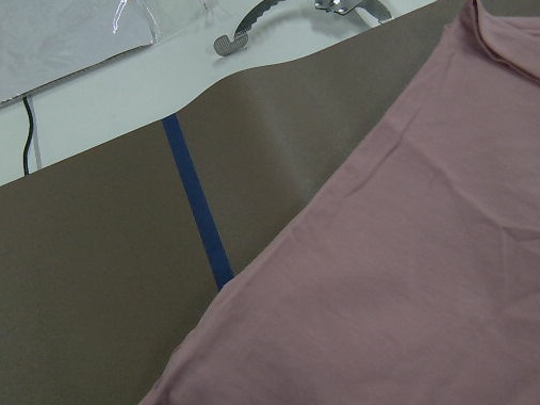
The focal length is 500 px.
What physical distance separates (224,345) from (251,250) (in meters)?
0.05

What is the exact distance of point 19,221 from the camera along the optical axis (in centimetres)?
30.2

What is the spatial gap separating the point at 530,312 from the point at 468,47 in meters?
0.16

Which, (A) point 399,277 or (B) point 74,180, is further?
(B) point 74,180

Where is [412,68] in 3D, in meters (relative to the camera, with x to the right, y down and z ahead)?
(0.087, -0.081, 0.302)

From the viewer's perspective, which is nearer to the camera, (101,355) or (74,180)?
(101,355)

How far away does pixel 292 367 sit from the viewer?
0.23 meters

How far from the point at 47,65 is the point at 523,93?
1.494ft

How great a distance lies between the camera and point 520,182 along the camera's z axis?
25.5cm

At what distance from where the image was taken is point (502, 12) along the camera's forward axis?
0.31 meters

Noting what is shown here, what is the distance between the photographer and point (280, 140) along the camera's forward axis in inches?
11.57

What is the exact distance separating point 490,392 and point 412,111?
15.3 cm

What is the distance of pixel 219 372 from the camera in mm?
237

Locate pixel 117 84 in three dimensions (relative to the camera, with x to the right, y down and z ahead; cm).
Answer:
(-15.3, -11.8, 49.3)

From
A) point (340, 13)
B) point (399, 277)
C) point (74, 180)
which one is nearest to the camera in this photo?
point (399, 277)

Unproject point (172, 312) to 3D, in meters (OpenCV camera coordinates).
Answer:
(-0.051, 0.057, 0.256)

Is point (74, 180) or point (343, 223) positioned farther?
point (74, 180)

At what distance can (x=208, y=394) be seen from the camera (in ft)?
0.77

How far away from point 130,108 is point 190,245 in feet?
0.82

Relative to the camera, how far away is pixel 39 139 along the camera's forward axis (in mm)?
476

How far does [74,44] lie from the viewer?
0.53 meters

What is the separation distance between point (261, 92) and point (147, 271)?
13.1cm

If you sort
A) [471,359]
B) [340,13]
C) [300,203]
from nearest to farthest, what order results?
[471,359]
[300,203]
[340,13]
